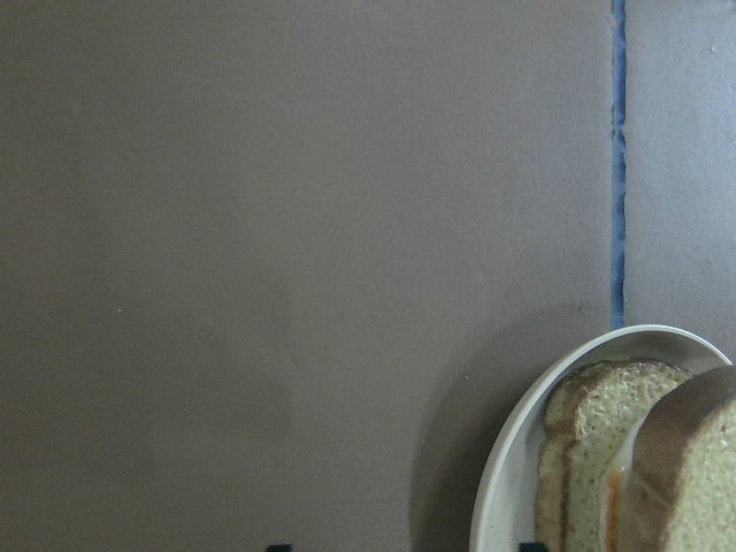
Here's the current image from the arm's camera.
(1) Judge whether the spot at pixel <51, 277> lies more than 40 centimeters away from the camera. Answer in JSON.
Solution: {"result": false}
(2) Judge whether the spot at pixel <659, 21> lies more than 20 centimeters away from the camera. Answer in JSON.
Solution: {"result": true}
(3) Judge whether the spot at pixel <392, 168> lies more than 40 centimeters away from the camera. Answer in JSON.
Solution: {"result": false}
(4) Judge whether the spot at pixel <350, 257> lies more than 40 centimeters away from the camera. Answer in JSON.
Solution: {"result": false}
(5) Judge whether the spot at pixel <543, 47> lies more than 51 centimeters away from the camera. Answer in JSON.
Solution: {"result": false}
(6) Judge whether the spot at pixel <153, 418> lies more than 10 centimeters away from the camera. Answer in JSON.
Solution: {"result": true}
